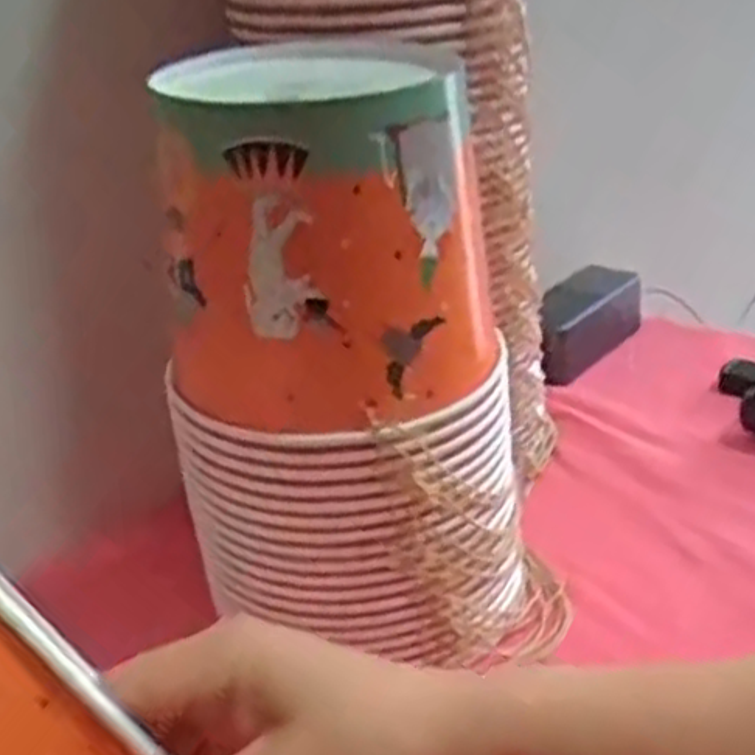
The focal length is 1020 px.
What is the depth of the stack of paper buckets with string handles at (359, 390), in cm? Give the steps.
Edge pixels: (289, 42), (412, 665)
Actual size: about 29.9 cm
Size in the image = sqrt((412 - 289)^2 + (665 - 42)^2) = 635 px
Depth = focal length * actual size / size in the image = 1020 * 29.9 / 635 = 48.0 cm
